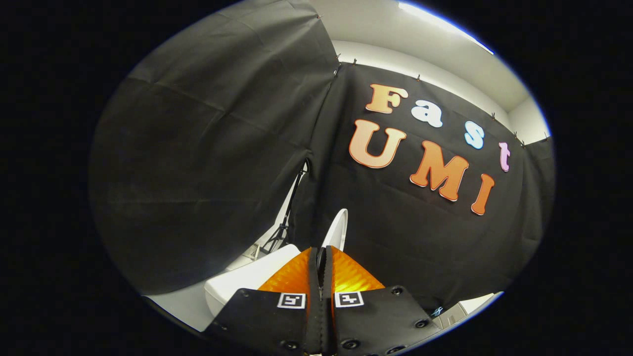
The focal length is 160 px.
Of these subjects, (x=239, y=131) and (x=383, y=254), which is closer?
(x=239, y=131)

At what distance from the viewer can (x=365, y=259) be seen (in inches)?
45.23

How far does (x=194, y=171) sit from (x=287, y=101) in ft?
2.275

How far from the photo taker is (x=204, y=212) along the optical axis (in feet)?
2.190

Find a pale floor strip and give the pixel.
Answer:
(180, 301)

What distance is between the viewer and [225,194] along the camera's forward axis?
2.543 feet

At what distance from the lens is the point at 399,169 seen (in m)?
1.066

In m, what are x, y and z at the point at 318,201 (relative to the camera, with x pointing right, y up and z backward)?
(-0.027, -0.228, -1.501)

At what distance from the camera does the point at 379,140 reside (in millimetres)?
1137

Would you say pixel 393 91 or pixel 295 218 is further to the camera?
pixel 295 218

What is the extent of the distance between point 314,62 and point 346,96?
54.1 cm

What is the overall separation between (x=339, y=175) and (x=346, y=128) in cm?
45.9

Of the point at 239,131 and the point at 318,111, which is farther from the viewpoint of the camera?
the point at 318,111

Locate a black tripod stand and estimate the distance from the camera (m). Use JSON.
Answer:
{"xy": [283, 229], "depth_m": 1.601}

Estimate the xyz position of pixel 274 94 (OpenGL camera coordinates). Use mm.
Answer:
(-254, 542, -723)

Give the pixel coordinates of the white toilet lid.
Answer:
[337,226]

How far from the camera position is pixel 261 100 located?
0.673 meters

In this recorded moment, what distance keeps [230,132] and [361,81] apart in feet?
4.152

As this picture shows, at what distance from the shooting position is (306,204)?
5.026ft

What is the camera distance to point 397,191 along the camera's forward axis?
1.071 m
